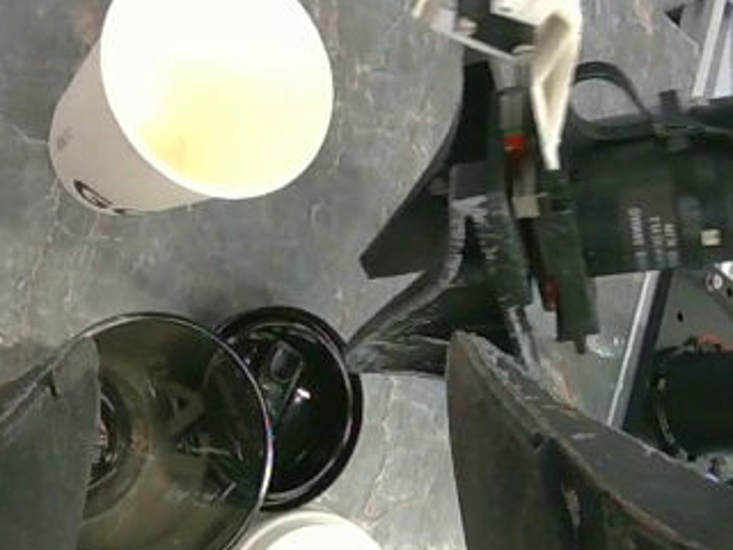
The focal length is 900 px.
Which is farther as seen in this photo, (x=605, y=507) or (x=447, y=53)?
(x=447, y=53)

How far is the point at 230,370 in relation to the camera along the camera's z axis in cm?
31.7

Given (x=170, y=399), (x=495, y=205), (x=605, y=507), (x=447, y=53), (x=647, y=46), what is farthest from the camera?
(x=647, y=46)

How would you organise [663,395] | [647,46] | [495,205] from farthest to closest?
[647,46] → [663,395] → [495,205]

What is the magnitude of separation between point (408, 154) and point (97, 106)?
231mm

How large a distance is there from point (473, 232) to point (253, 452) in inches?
4.28

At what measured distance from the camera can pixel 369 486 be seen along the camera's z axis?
0.449 m

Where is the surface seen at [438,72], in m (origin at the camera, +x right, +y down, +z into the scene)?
(0.040, -0.115, 0.513)

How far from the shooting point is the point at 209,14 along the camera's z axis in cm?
31.3

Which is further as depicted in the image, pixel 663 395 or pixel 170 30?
pixel 663 395

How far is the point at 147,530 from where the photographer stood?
1.078 ft

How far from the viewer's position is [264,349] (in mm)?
406

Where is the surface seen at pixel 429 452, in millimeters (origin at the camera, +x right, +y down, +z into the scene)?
(31, 91, 473)

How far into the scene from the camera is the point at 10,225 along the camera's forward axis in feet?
1.189

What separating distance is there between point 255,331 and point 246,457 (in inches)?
3.54

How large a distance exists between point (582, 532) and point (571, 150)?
243mm

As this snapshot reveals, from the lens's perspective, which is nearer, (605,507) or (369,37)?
(605,507)

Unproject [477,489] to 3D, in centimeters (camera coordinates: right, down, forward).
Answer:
(1.5, 2.9, 12.6)

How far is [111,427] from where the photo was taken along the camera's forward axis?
34.7cm

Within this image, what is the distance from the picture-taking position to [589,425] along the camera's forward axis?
10.4 centimetres

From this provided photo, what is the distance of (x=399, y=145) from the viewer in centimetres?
48.9

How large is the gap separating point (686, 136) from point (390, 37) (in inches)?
9.05

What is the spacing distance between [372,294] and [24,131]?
0.190m
